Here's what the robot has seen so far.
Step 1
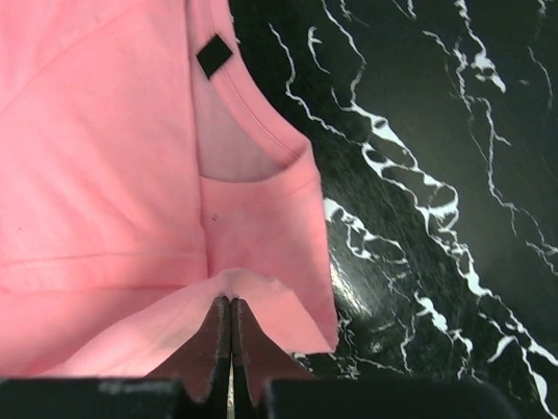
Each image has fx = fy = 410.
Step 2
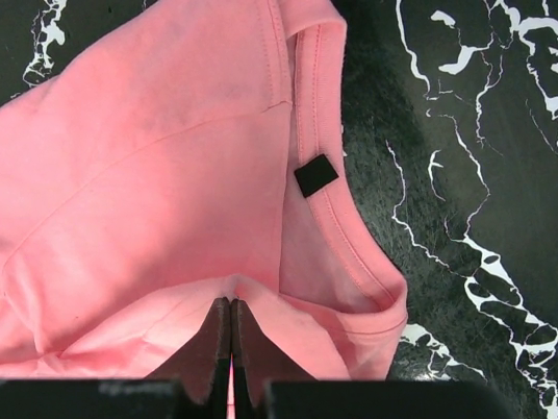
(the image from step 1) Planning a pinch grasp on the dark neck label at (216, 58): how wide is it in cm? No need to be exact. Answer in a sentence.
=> The span of the dark neck label at (216, 58) from edge to edge is 2 cm.
